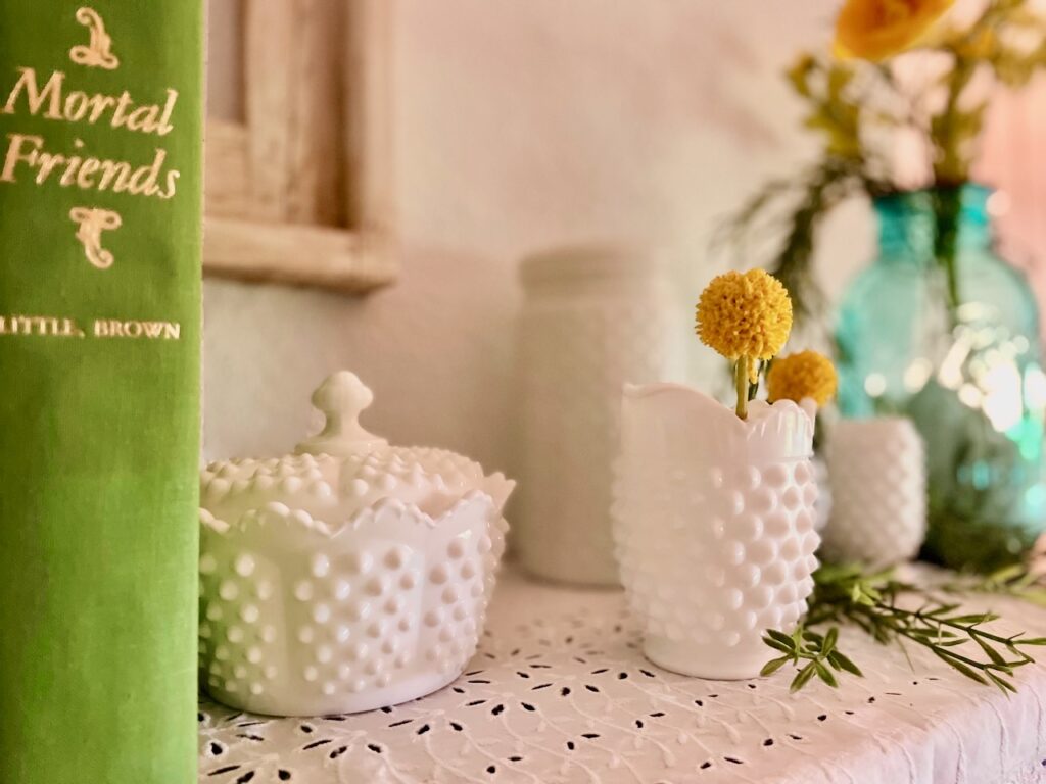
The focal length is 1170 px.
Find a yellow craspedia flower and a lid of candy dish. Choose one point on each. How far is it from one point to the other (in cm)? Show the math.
Yellow craspedia flower: at (745, 315), depth ≈ 35.6 cm
Lid of candy dish: at (347, 471), depth ≈ 36.4 cm
Difference across the image ≈ 13.1 cm
Depth difference = 36.4 − 35.6 = 0.8 cm
Straight-line distance = √(difference across the image² + depth difference²) = √(13.1² + 0.8²) = 13.1 cm
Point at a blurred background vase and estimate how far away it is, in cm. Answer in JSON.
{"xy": [581, 395], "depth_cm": 50.4}
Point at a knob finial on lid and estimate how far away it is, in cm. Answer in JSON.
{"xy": [341, 419], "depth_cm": 38.9}
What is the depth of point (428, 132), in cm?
54.0
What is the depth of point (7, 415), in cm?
28.4
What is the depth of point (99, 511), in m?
0.291
